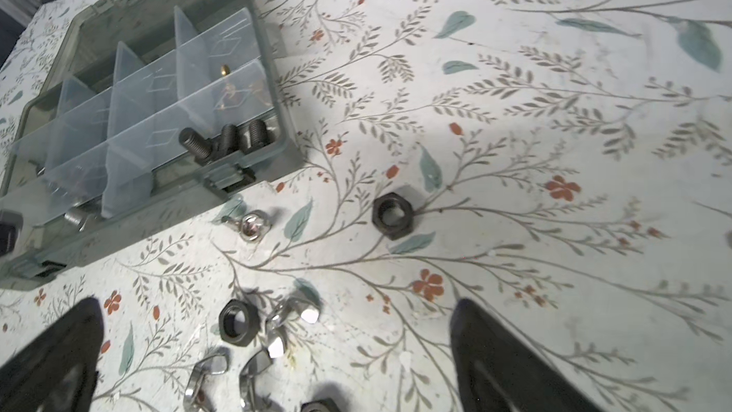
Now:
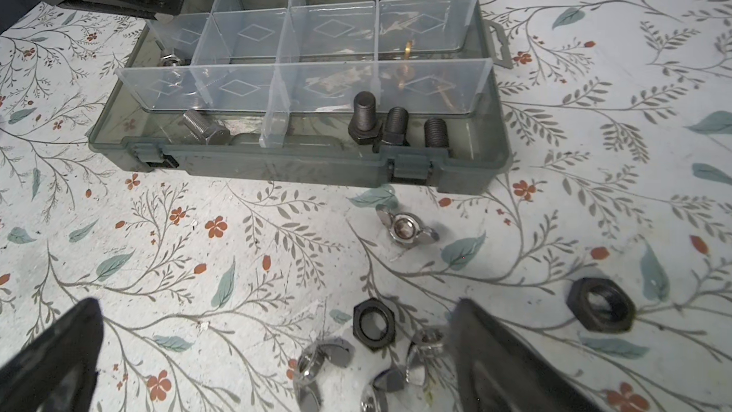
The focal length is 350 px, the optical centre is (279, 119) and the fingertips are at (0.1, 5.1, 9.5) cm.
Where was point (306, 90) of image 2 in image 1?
[152, 146]
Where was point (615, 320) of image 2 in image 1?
[404, 222]
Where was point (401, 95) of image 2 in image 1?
[229, 113]
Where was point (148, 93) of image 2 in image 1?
[35, 210]
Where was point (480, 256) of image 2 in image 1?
[312, 219]
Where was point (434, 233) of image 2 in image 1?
[275, 218]
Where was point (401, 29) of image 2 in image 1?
[213, 58]
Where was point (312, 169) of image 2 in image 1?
[179, 210]
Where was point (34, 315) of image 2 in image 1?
out of view
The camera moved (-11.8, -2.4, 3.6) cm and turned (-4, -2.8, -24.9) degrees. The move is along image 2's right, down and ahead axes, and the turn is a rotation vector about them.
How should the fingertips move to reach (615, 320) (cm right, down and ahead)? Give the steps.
Same point in image 1: (404, 222)
Lens distortion: small
With the camera's turn undone = (404, 222) rotated by (4, 2.8, 24.9) degrees = (370, 244)
Disparity in x = 370 - 615 = -245 px
Pixels from centre = 370 - 279 = 91 px
Depth = (focal length · move right - pixels from centre · move ahead) / disparity = (350 · (-11.8) - 91 · 3.6) / (-245) = (-4130 - 327.6) / (-245) = -4457.6 / (-245) = 18.2 cm
Right of the camera ≈ 17.6 cm
Down from the camera ≈ 9.8 cm
From the fingertips = (right, down, depth) - fingertips = (17.6, 9.8, 18.2) - (0.1, 5.1, 9.5) = (17.5, 4.7, 8.7) cm
Is that point where the fingertips would close? no
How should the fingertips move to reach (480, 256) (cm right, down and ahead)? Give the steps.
Same point in image 1: (312, 219)
Lens distortion: small
With the camera's turn undone = (312, 219) rotated by (4, 2.8, 24.9) degrees = (289, 202)
Disparity in x = 289 - 480 = -191 px
Pixels from centre = 289 - 279 = 10 px
Depth = (focal length · move right - pixels from centre · move ahead) / disparity = (350 · (-11.8) - 10 · 3.6) / (-191) = (-4130 - 36) / (-191) = -4166 / (-191) = 21.8 cm
Right of the camera ≈ 12.6 cm
Down from the camera ≈ 8.0 cm
From the fingertips = (right, down, depth) - fingertips = (12.6, 8.0, 21.8) - (0.1, 5.1, 9.5) = (12.5, 2.9, 12.3) cm
Is that point where the fingertips would close? no
